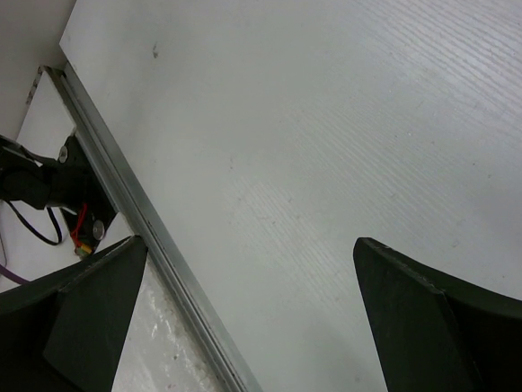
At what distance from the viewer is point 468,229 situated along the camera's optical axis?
0.245 metres

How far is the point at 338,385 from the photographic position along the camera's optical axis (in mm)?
291

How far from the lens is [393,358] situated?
0.110m

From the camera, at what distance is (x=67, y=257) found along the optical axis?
578 millimetres

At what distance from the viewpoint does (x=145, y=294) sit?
1.453ft

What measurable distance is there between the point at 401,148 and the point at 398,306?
0.635 ft

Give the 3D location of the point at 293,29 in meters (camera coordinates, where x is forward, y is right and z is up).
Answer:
(0.339, 0.031, 0.159)

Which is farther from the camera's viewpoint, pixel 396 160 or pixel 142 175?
pixel 142 175

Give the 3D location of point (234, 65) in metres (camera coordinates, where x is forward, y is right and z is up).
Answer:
(0.380, -0.029, 0.140)

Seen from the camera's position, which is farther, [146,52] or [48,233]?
[48,233]

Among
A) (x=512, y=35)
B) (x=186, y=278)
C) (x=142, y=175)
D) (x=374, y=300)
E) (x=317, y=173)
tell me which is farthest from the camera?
(x=142, y=175)

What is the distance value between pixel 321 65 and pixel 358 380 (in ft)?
0.875

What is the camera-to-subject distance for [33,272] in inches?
25.60

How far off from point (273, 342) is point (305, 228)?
0.365 ft

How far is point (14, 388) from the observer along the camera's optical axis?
0.221 ft

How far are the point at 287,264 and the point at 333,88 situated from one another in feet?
0.532

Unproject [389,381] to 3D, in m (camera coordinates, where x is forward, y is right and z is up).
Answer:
(0.114, 0.041, -0.059)

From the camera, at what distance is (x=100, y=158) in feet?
1.770

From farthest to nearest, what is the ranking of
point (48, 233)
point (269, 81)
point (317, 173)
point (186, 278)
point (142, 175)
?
1. point (48, 233)
2. point (142, 175)
3. point (186, 278)
4. point (269, 81)
5. point (317, 173)

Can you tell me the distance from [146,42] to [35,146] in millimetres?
359

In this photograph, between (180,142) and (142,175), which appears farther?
(142,175)

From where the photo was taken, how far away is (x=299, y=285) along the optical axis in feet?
1.046

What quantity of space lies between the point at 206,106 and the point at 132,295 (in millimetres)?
303
